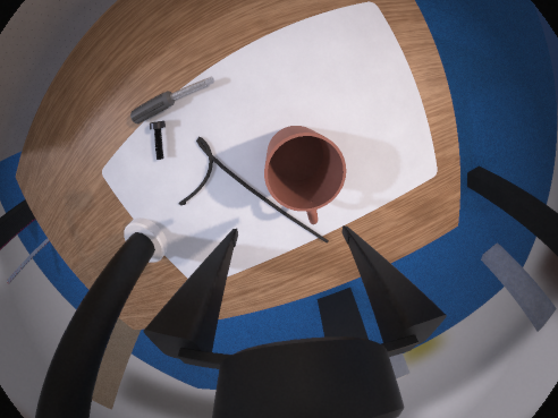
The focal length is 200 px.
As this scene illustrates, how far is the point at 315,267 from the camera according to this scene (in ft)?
1.21

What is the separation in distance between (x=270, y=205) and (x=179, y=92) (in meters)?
0.20

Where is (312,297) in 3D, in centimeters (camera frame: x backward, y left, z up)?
(-167.9, -29.7, -78.2)

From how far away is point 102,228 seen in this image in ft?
1.04

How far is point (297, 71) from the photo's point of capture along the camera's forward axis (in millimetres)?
216

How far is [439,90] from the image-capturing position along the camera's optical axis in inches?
8.54

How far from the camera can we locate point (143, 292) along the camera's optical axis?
0.41 metres

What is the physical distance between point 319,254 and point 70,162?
52.6 centimetres

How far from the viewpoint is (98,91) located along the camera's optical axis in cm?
19.9

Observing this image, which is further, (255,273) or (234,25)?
(255,273)

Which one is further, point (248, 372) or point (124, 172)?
point (124, 172)

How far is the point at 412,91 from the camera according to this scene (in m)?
0.22

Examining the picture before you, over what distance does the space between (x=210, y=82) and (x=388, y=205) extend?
32.3 centimetres

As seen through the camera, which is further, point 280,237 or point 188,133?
point 280,237

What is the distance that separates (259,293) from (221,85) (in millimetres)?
380

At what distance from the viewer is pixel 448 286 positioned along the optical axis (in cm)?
183.5

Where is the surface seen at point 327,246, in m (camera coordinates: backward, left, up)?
(-0.344, -0.084, -0.065)
